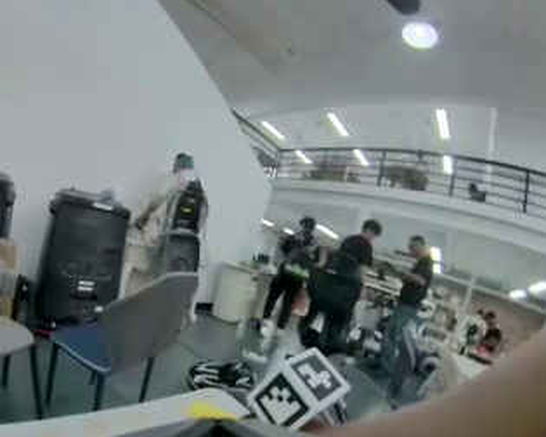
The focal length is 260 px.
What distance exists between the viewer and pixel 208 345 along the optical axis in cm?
215.2

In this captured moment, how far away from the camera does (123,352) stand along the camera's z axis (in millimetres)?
679

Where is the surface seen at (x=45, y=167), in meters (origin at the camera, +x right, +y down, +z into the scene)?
(-1.817, -0.547, 1.703)

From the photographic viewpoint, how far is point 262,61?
260.44 inches

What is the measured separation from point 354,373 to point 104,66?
396.2 centimetres

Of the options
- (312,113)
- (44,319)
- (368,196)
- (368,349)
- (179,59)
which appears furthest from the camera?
(312,113)

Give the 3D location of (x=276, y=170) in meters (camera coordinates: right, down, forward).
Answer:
(0.097, -1.202, 6.835)

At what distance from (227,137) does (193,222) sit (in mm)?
1477

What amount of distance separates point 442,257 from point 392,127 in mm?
3780

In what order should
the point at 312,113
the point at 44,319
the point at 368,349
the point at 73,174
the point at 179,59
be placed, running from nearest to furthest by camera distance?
the point at 44,319
the point at 73,174
the point at 179,59
the point at 368,349
the point at 312,113

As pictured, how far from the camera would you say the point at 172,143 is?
2.71 metres

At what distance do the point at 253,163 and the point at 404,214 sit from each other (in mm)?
2896

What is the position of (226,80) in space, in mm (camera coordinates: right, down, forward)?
(-1186, -4021, 7429)

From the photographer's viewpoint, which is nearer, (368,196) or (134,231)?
(134,231)

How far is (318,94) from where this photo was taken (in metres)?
7.05

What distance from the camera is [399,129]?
741.8cm

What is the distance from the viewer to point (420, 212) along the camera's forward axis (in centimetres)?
467.6

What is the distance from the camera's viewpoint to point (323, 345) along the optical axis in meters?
1.91

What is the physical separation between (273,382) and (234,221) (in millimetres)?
3434

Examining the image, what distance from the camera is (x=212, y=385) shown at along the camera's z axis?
47.58 inches

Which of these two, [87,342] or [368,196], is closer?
[87,342]

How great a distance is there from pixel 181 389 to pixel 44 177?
2024 mm
